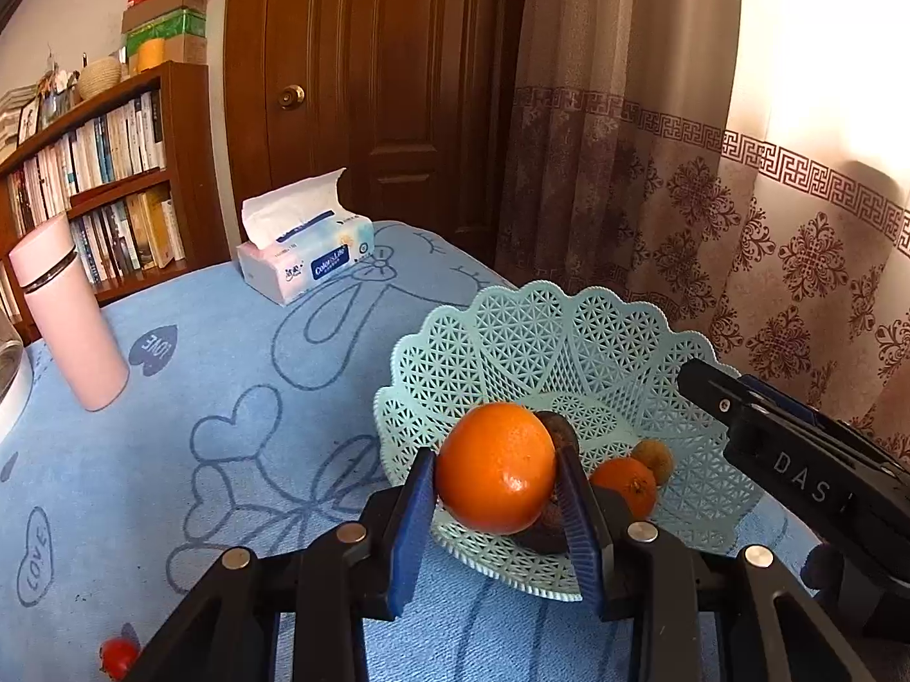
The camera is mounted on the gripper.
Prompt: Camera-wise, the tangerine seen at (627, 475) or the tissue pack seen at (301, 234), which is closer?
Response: the tangerine

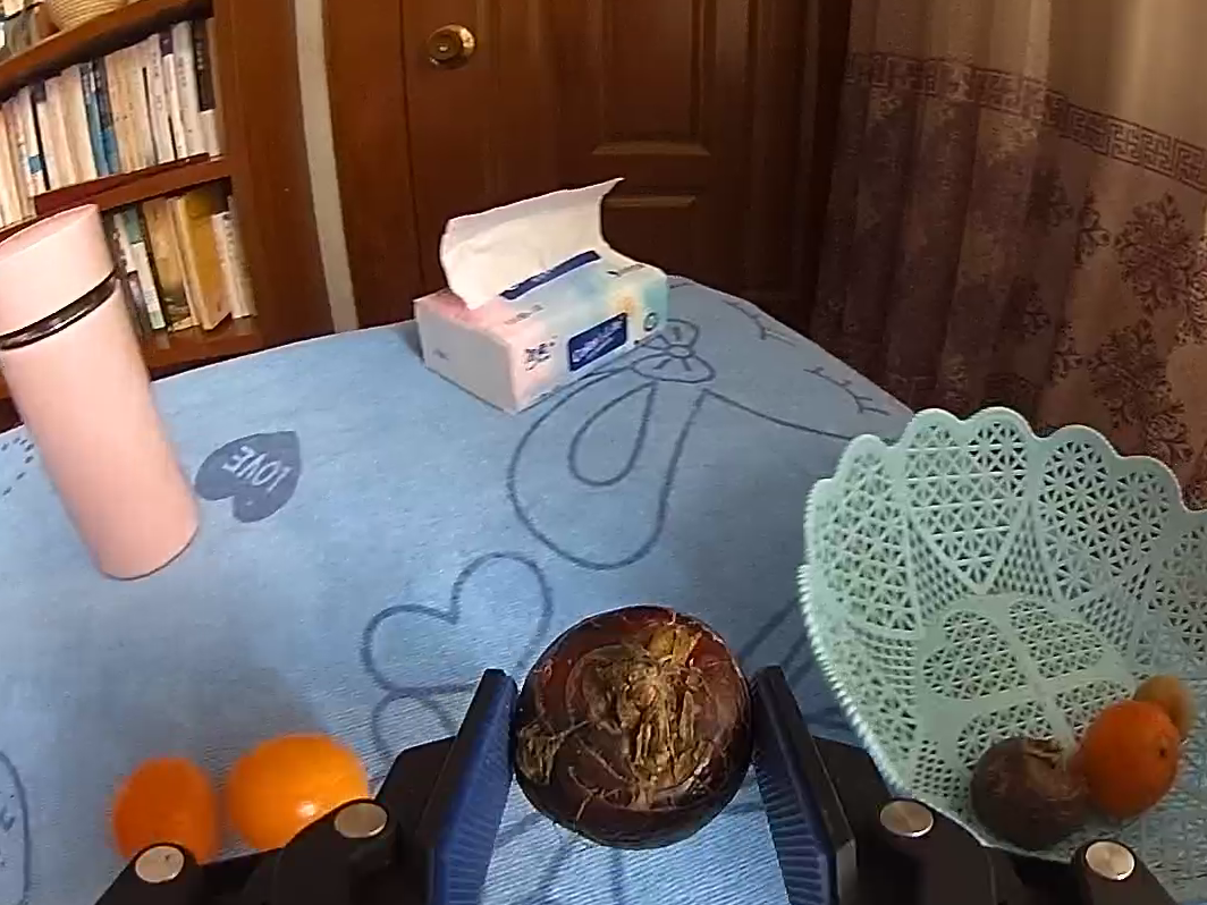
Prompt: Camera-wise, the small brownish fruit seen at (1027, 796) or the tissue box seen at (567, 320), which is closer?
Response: the small brownish fruit

